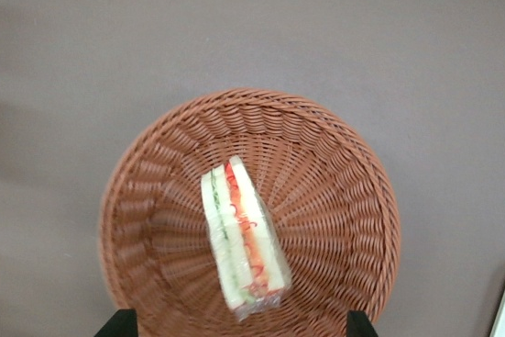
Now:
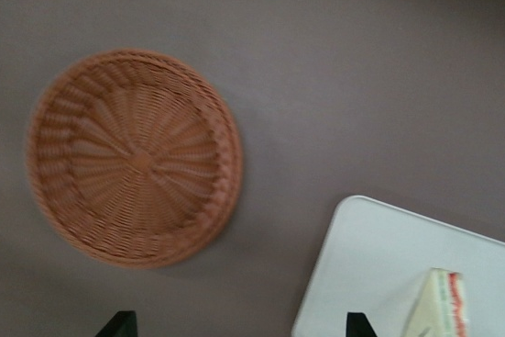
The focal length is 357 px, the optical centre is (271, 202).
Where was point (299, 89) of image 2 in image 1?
[452, 126]
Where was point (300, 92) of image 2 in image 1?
[453, 129]
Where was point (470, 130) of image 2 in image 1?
out of view
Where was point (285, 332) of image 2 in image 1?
out of view
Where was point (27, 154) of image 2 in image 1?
[101, 240]
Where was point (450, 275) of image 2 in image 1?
out of view
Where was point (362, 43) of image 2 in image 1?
out of view
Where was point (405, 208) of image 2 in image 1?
out of view
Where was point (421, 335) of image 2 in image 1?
out of view
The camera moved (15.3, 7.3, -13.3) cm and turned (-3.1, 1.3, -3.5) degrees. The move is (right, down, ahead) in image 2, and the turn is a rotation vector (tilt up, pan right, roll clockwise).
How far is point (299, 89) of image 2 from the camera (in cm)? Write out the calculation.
Match in image 1: (452, 126)
Lens distortion: small
Corrected for the turn = (452, 126) rotated by (3.1, -1.3, 3.5) degrees = (449, 118)
Disparity in x = 449 - 299 = 150 px
Pixels from centre = 449 - 271 = 178 px
Depth = (focal length * move right - pixels from centre * move ahead) / disparity = (357 * 15.3 - 178 * (-13.3)) / 150 = (5462.1 - (-2367.4)) / 150 = 7829.5 / 150 = 52.2 cm
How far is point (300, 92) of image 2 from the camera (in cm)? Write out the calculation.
Match in image 1: (453, 129)
Lens distortion: small
Corrected for the turn = (453, 129) rotated by (3.1, -1.3, 3.5) degrees = (450, 121)
Disparity in x = 450 - 300 = 150 px
Pixels from centre = 450 - 271 = 179 px
Depth = (focal length * move right - pixels from centre * move ahead) / disparity = (357 * 15.3 - 179 * (-13.3)) / 150 = (5462.1 - (-2380.7)) / 150 = 7842.8 / 150 = 52.3 cm
